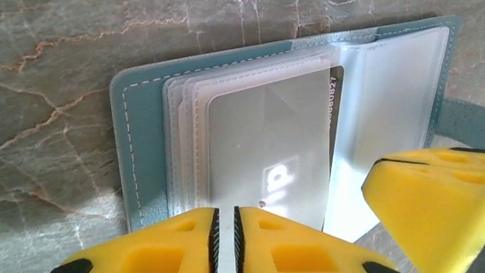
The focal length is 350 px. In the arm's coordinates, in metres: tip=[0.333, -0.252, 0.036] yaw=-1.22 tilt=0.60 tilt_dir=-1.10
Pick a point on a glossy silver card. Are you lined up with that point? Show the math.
Glossy silver card: at (267, 145)
Spot straight below the gripper: (201, 197)
Offset right in the picture ≈ 0.025 m
Offset up in the picture ≈ 0.010 m
Picture right, in the arm's axes = (cos(yaw), sin(yaw)) = (cos(-1.22), sin(-1.22)) = (0.344, -0.939)
Picture up, in the arm's axes = (-sin(yaw), cos(yaw)) = (0.939, 0.344)
Move = offset right × picture right + offset up × picture up = 0.025 × (0.344, -0.939) + 0.010 × (0.939, 0.344) = (0.018, -0.020) m
Goal = tip + move = (0.333, -0.252) + (0.018, -0.020) = (0.351, -0.272) m
Distance to move = √(0.018² + (-0.020)²) = 0.027 m
Lined up (within 0.02 m)? 0.027 ≥ 0.02, so no
